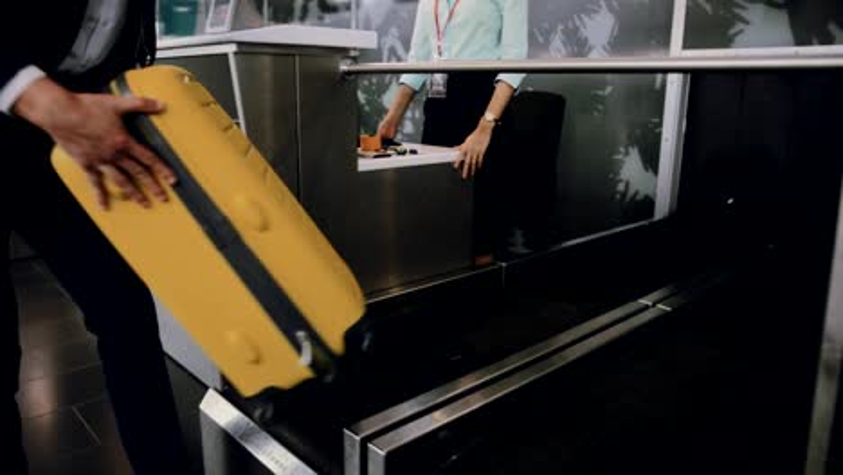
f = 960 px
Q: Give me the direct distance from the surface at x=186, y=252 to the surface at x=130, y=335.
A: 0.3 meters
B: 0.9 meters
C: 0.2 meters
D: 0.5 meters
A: A
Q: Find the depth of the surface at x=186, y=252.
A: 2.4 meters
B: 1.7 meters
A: B
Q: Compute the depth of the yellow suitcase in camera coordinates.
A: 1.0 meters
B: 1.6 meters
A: B
